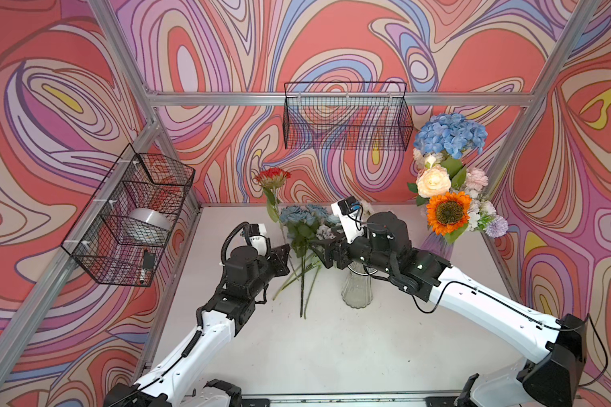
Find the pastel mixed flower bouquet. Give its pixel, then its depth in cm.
(483, 217), 79.1 cm
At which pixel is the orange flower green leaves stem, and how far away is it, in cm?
(448, 214), 68.2 cm
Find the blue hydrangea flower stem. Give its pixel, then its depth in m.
(452, 133), 0.754 m
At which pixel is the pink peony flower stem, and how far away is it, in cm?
(477, 179), 85.8 cm
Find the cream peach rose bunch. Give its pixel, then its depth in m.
(434, 180), 0.727 m
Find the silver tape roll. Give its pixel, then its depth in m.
(149, 226), 0.712 m
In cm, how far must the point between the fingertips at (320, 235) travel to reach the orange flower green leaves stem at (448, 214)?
30.1
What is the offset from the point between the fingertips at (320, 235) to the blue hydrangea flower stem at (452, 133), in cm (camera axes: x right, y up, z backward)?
33.6, 26.2, -4.5
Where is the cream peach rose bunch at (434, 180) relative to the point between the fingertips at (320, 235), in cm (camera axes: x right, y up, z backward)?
27.9, 13.8, -1.8
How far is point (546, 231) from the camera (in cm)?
89.6
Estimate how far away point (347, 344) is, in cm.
86.4
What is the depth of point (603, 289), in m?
0.71
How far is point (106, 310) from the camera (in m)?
0.76
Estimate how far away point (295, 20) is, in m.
0.80
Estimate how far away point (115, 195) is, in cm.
73.9
